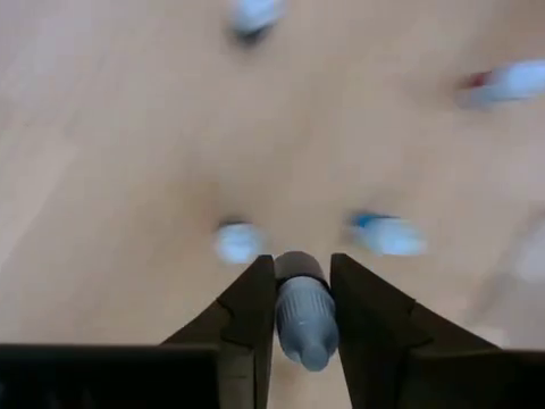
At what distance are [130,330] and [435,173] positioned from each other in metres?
0.197

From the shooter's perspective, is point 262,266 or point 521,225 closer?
point 262,266

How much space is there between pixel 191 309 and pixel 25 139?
120mm

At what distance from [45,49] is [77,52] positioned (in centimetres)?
1.4

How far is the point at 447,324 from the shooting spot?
0.213 ft

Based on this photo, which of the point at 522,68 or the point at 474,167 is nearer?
the point at 522,68

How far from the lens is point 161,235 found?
19.3 centimetres

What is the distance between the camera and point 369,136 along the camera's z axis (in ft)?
0.700

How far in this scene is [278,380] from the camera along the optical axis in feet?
0.705

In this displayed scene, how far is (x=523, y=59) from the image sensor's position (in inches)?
9.09

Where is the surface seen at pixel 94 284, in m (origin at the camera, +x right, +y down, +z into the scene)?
(-0.093, 0.042, 0.187)

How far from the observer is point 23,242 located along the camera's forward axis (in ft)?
0.584

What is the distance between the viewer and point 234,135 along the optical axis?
196 millimetres

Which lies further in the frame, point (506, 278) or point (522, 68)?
point (506, 278)

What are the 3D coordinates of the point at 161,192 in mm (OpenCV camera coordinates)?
(-58, -6, 191)

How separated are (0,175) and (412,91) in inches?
8.84

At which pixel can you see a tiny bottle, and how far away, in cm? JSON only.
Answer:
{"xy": [302, 307], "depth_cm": 8.1}

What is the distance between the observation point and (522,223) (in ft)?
0.791
